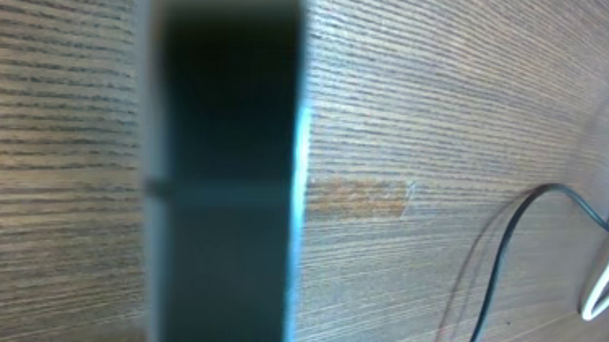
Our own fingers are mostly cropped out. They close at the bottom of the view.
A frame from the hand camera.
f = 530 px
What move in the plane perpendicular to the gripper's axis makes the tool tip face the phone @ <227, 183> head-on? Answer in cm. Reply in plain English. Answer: Getting the TCP in line with the phone @ <227, 183> takes 0.1 cm right and 4.9 cm up.
